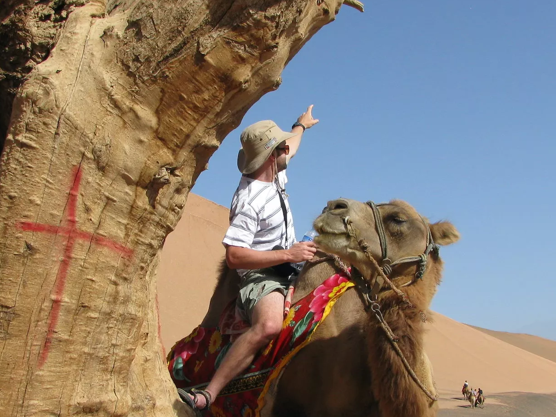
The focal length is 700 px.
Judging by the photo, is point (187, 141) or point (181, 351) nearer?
point (187, 141)

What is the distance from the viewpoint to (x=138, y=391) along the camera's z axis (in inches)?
110

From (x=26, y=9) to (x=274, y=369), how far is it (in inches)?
94.7

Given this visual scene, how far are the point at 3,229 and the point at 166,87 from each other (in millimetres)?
766

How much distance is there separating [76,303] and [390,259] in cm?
234

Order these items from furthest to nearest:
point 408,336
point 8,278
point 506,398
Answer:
1. point 506,398
2. point 408,336
3. point 8,278

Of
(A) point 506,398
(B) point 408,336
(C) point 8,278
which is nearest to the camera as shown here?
(C) point 8,278

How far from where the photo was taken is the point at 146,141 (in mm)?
2615

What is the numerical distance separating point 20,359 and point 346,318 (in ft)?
8.13

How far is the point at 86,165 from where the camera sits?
2514 mm

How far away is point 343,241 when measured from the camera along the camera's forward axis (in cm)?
428

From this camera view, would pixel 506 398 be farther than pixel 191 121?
Yes

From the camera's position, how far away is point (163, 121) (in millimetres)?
2635

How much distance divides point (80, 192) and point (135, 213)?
219mm

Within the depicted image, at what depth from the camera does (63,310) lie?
245cm

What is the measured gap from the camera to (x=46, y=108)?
8.18ft

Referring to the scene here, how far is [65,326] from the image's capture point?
2.46m

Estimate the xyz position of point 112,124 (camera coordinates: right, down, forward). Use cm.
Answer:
(-60, -30, 256)

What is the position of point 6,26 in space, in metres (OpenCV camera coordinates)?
(-1.11, -0.74, 2.93)

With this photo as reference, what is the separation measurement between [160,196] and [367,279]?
79.2 inches

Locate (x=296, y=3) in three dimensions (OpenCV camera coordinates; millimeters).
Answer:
(66, -742, 2613)

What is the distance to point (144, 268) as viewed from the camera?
8.90 feet
